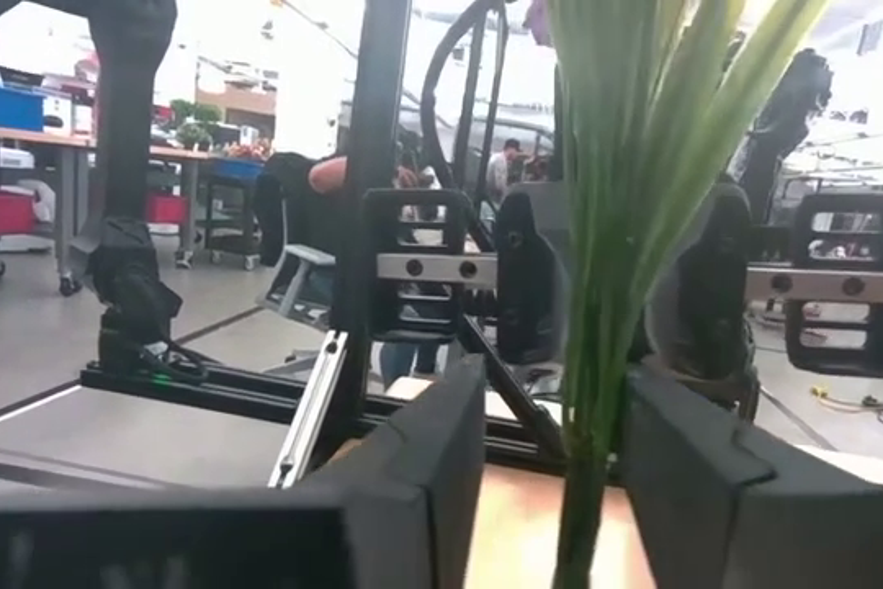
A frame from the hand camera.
The in-plane displacement between the gripper axis and the stem near (587, 465) amounts to 0.7 centimeters to the right and 1.5 centimeters down.
